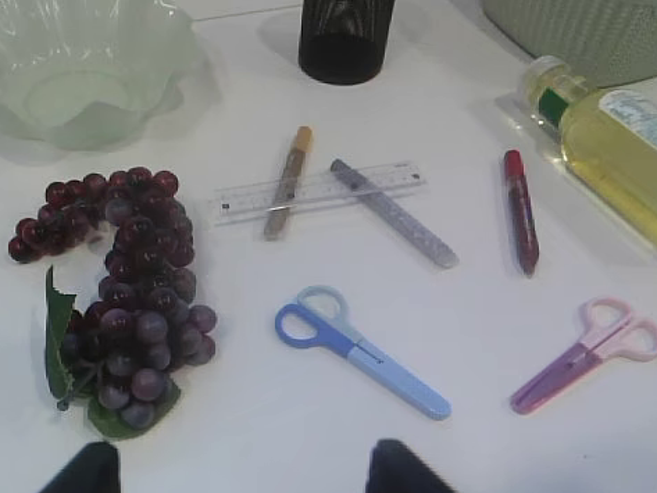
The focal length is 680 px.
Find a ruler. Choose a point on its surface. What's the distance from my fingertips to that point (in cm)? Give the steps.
Where the fingertips would meet: at (243, 487), depth ≈ 12.0 cm
Ruler: at (238, 204), depth ≈ 52.4 cm
Ahead = object depth - fingertip depth = 52.4 - 12.0 = 40.4 cm
Right of the fingertips ≈ 0.3 cm
Down from the fingertips ≈ -11.1 cm
Straight-line distance = sqrt(ahead^2 + right^2 + down^2) = sqrt(40.4^2 + 0.3^2 + (-11.1)^2) = 41.9 cm
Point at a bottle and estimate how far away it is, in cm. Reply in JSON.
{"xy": [614, 135], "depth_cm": 50.2}
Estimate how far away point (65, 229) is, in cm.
48.3
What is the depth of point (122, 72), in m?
0.630
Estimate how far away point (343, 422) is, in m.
0.405
